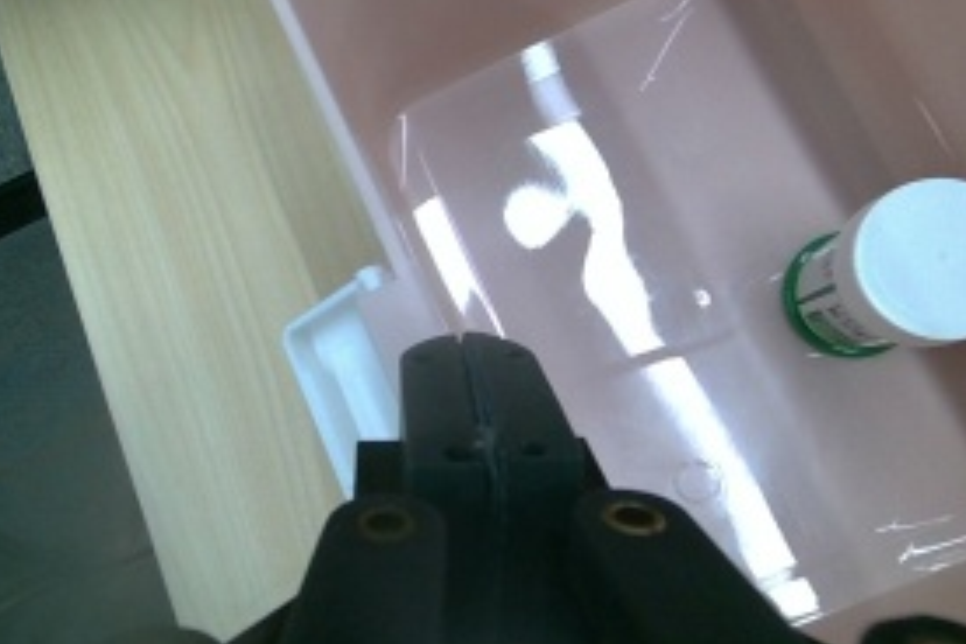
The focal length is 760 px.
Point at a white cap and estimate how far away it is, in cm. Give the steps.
Location: (932, 257)
Edges: (934, 180), (934, 341)
Span in pixels = 341 − 180 = 161 px
Actual span ≈ 4.0 cm
Depth = focal length × actual span / span in pixels = 760 × 4.0 / 161 = 18.9 cm
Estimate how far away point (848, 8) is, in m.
0.247
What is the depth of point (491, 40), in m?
0.251
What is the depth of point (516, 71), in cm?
26.2
